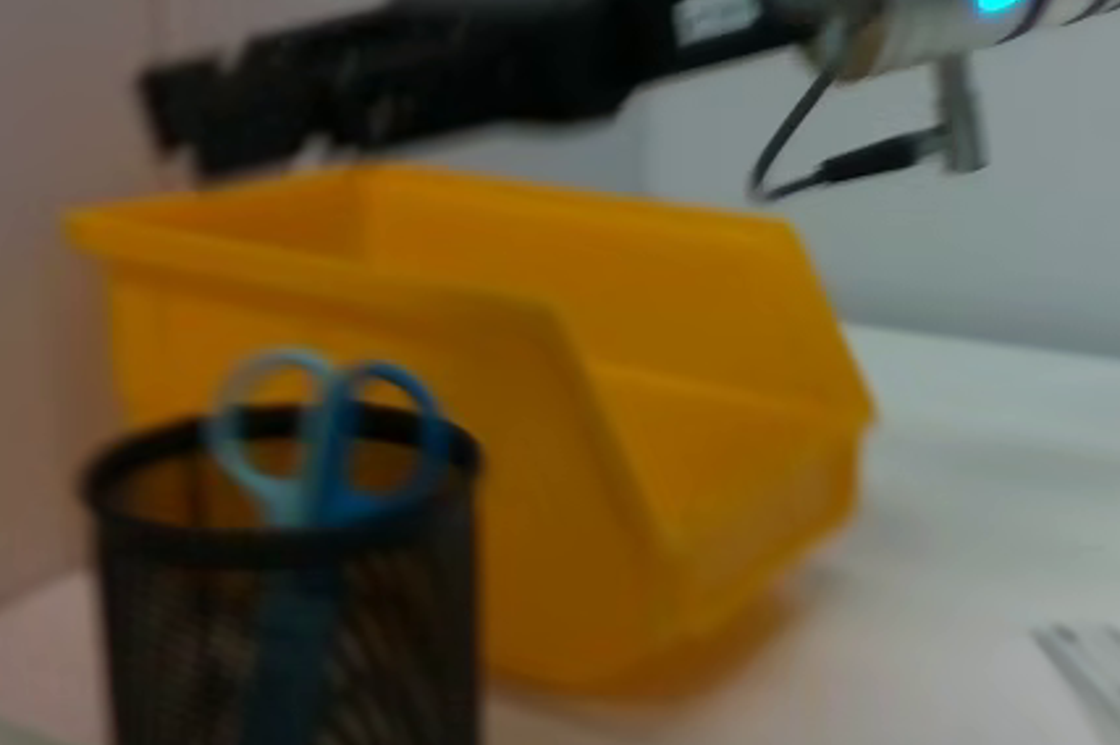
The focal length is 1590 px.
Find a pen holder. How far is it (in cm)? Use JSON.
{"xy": [221, 604], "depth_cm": 30.8}
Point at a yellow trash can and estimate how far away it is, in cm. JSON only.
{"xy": [646, 363], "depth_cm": 56.1}
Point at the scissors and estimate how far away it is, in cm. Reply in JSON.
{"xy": [316, 499], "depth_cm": 34.6}
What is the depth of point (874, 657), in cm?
49.6
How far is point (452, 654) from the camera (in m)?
0.339
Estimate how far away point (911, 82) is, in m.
0.873
